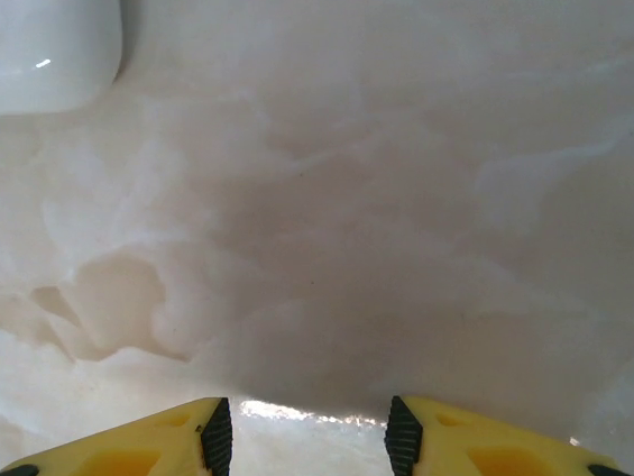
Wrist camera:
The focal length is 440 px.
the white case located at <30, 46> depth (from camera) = 3.0 in
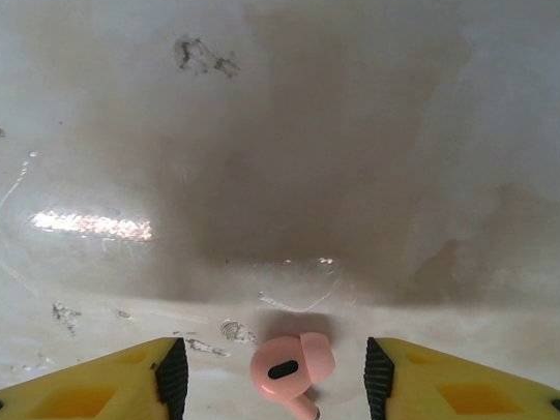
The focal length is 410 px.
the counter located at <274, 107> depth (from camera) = 3.4 in
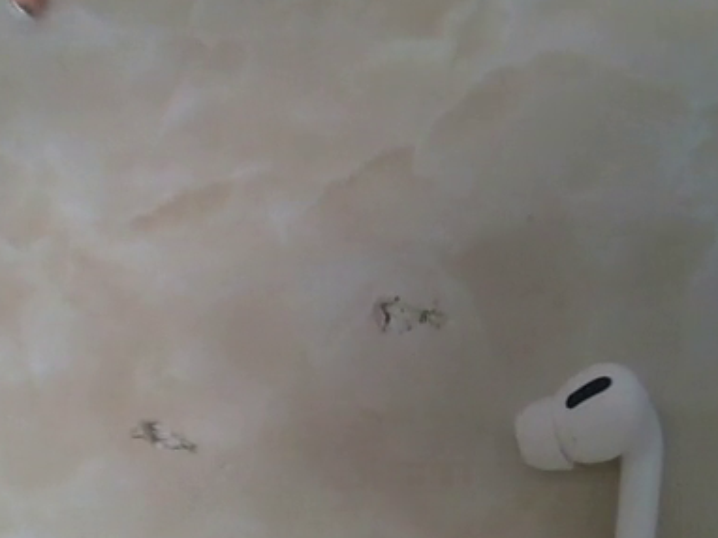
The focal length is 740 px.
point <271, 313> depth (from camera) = 5.7 in
